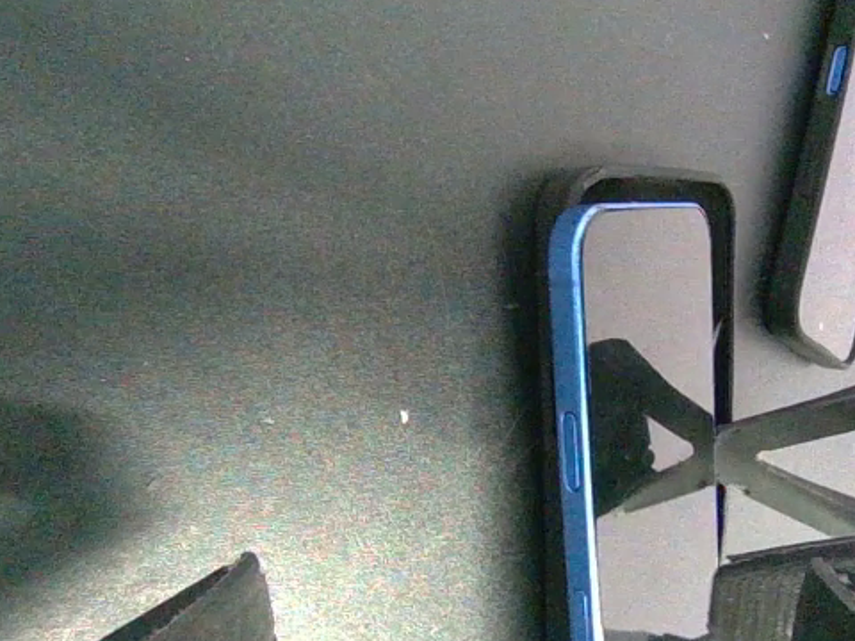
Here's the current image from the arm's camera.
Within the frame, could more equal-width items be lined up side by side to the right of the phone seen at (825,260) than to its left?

No.

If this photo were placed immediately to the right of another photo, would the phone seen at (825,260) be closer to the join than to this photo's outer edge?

No.

